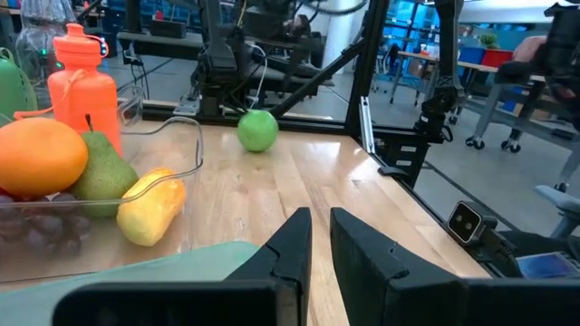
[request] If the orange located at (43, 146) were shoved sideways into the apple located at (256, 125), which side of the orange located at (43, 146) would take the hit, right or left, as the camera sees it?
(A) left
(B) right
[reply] (B)
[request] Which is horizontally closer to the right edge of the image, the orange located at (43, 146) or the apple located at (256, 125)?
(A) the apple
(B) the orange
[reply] (A)
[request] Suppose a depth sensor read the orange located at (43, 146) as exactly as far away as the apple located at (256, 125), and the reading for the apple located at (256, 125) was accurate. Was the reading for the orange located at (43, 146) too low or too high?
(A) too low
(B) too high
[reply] (B)
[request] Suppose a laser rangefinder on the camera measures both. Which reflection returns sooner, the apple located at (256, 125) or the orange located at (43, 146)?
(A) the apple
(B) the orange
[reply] (B)
